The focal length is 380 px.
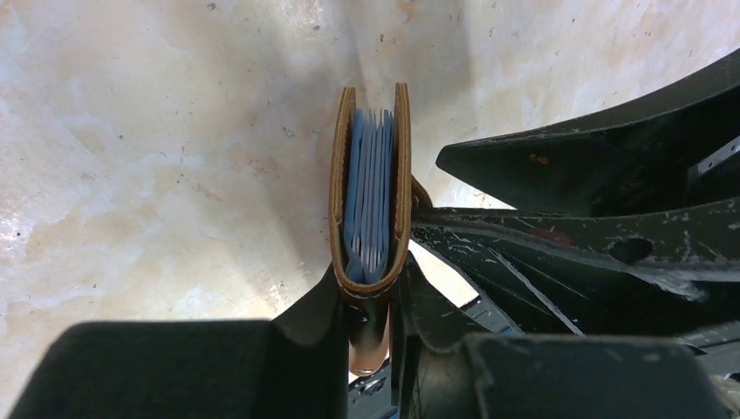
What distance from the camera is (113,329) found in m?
0.035

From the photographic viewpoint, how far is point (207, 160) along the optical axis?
0.139 m

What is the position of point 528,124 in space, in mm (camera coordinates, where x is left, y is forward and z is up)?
(-91, 224, 51)

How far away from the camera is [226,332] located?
0.035 metres

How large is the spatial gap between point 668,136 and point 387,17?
0.357 ft

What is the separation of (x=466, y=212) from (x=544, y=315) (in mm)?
51

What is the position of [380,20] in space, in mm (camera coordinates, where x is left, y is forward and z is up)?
(-2, 149, 75)

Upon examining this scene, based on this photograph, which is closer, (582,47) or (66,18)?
(66,18)

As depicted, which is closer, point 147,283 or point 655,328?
point 655,328

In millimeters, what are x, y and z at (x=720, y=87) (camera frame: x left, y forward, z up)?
(-99, 108, 35)

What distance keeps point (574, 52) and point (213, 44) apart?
0.643 ft

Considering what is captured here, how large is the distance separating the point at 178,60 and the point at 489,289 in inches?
5.41

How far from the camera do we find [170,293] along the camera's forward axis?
6.15 inches

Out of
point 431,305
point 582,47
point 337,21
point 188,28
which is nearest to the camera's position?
point 431,305

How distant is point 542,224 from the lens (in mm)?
115

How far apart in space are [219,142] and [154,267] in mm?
57

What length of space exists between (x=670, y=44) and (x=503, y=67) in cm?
16.6

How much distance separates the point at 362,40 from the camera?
14.9 cm

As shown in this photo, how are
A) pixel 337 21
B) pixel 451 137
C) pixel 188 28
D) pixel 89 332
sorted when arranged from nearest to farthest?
pixel 89 332, pixel 188 28, pixel 337 21, pixel 451 137

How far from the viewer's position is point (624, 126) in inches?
4.88

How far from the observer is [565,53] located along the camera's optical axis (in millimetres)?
213

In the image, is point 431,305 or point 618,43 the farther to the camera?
point 618,43

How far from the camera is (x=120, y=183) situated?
128mm
